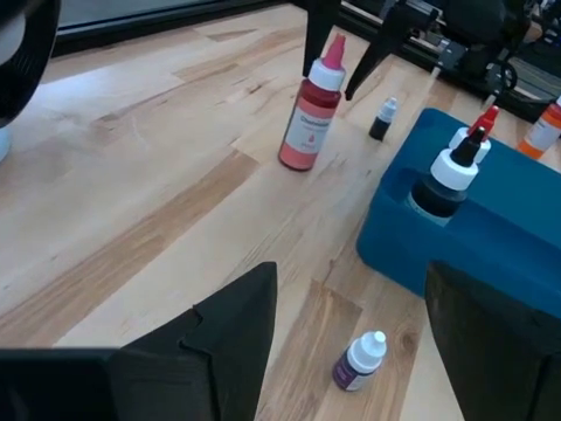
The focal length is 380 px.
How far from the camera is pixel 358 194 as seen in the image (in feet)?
1.147

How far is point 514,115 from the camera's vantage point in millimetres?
636

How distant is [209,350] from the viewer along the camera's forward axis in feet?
0.203

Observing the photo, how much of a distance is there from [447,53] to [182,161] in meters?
0.587

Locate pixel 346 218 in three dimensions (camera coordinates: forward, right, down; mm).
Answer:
(322, 57, 7)

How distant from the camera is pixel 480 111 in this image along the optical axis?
0.599m

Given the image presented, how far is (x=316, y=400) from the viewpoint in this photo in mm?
206

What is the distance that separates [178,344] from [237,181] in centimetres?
26.1

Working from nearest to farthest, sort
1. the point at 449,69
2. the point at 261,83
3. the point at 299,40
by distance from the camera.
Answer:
the point at 261,83
the point at 299,40
the point at 449,69

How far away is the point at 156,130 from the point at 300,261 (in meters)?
0.174

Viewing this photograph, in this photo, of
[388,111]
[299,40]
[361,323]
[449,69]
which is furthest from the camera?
[449,69]

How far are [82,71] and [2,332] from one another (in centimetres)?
26.5

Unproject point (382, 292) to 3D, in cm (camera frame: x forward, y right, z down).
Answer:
(27.2, 7.5, 6.1)

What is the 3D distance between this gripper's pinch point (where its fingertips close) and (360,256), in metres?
0.186

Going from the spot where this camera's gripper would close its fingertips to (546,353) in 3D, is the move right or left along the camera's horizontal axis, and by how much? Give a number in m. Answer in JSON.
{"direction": "right", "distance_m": 0.019}

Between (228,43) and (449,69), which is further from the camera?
(449,69)

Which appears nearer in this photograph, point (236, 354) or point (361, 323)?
point (236, 354)

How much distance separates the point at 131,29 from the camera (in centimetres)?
44.6

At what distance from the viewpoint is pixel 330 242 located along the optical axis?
29.6cm

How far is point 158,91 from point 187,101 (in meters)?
0.029

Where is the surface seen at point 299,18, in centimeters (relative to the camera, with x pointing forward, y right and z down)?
(67.9, 3.6, -34.5)

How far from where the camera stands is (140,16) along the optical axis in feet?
1.501

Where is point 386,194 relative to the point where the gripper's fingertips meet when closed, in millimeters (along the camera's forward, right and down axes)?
(140, 50, -31)

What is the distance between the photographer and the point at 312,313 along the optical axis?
24.5 cm

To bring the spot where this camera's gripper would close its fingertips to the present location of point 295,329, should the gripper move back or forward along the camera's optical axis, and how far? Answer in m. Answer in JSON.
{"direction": "forward", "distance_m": 0.127}

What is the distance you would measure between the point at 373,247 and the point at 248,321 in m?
0.209

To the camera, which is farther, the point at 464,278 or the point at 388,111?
the point at 388,111
